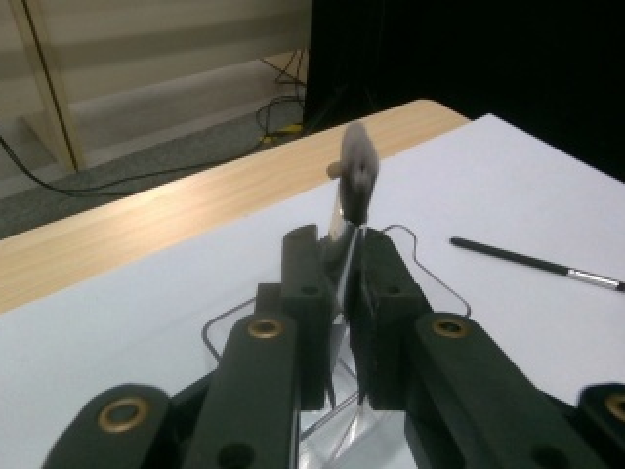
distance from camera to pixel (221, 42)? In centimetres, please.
Close to 149.2 cm.
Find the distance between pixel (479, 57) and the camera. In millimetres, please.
Around 1120 mm.
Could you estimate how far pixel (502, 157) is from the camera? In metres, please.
Estimated at 0.508 m.
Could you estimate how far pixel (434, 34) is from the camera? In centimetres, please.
Approximately 120.7 cm.
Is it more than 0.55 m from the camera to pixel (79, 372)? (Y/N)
N.
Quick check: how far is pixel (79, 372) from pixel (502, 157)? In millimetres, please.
About 481 mm.
